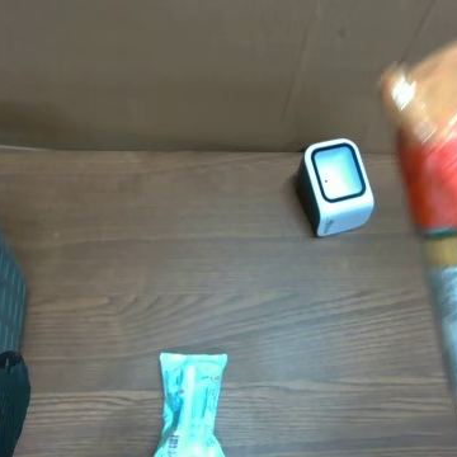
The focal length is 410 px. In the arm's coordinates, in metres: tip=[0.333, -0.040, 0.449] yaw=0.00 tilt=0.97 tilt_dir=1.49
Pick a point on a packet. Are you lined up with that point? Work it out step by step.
Packet: pixel (192, 372)
Going straight down, the gripper lands at: (195, 443)
Error right in the image ≈ -0.010 m
Error up in the image ≈ 0.079 m
Image right, in the arm's axes = (cos(yaw), sin(yaw)) = (cos(0.00), sin(0.00)) = (1.000, 0.000)
Image up, in the arm's axes = (-sin(yaw), cos(yaw)) = (0.000, 1.000)
Move = error right × image right + error up × image up = -0.010 × (1.000, 0.000) + 0.079 × (0.000, 1.000) = (-0.010, 0.079) m
New position = tip + move = (0.333, -0.040) + (-0.010, 0.079) = (0.323, 0.039) m
Distance to move = √((-0.010)² + 0.079²) = 0.080 m
Lined up (within 0.02 m)? 0.080 ≥ 0.02, so no
